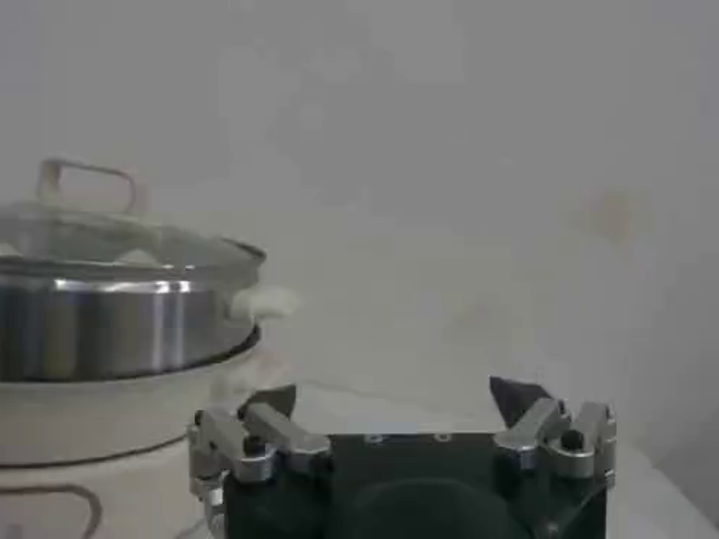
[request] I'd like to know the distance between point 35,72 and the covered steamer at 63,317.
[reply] 0.657 meters
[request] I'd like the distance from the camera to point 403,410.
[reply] 0.683 meters
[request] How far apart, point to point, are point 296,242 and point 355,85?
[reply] 0.237 meters
